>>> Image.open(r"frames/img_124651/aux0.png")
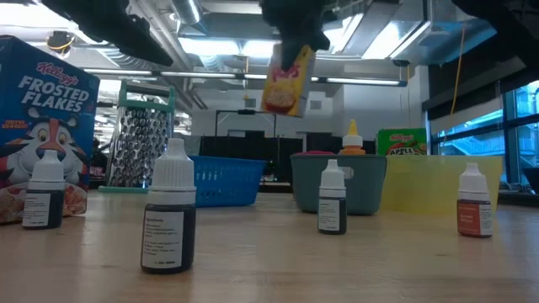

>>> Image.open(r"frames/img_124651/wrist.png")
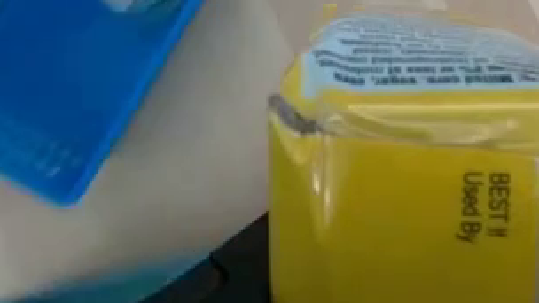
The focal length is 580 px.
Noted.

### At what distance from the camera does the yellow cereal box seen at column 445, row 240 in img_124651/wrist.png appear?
60mm.

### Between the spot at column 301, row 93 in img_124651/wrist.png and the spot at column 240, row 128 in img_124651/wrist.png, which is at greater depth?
The spot at column 240, row 128 in img_124651/wrist.png.

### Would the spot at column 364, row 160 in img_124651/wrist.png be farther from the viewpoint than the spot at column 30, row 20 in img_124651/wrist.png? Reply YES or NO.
NO.

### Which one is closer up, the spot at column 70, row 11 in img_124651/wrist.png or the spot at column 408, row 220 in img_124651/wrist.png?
The spot at column 408, row 220 in img_124651/wrist.png.

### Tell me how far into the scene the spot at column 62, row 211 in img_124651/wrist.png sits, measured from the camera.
347mm.

